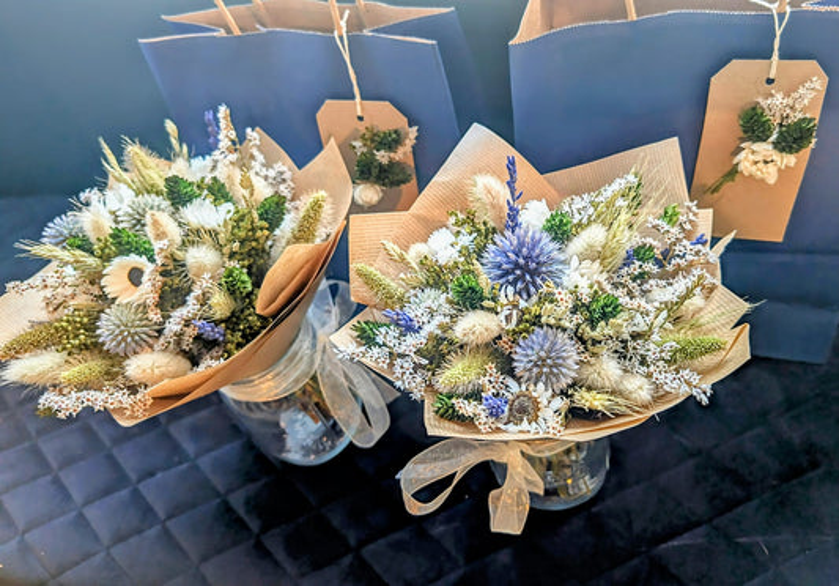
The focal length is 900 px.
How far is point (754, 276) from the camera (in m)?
0.632
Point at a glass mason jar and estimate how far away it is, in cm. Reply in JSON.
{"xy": [288, 407], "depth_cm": 64.9}
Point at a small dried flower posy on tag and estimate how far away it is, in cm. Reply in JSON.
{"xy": [773, 136], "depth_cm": 52.8}
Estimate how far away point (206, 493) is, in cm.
64.1
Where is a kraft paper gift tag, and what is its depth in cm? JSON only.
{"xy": [728, 139], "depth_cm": 54.9}
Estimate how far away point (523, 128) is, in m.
0.584
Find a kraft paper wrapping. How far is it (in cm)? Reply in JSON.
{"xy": [553, 191], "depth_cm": 55.3}
